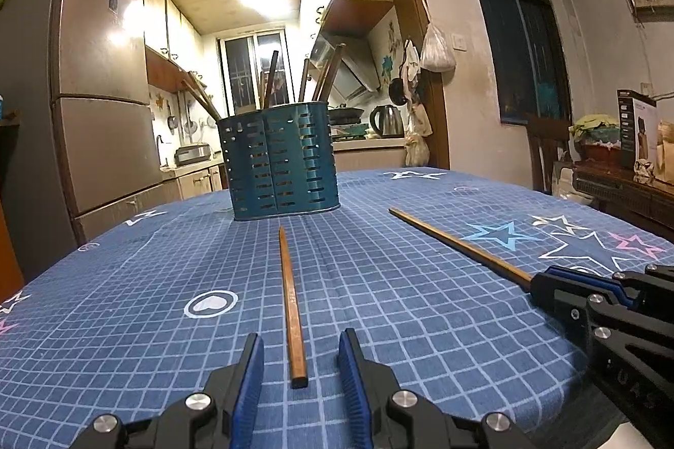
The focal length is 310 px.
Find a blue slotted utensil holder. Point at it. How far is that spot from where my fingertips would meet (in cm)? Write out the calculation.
Where the fingertips would meet: pixel (301, 349), depth ≈ 13.1 cm
Blue slotted utensil holder: pixel (281, 163), depth ≈ 37.3 cm
Ahead = object depth - fingertip depth = 37.3 - 13.1 = 24.2 cm
Right of the fingertips ≈ -2.5 cm
Down from the fingertips ≈ -16.4 cm
Distance = sqrt(ahead^2 + right^2 + down^2) = sqrt(24.2^2 + (-2.5)^2 + (-16.4)^2) = 29.3 cm
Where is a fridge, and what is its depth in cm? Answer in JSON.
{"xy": [97, 123], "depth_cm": 73.6}
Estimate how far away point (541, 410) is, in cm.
7.8
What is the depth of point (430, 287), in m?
0.174
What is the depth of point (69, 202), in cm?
67.1
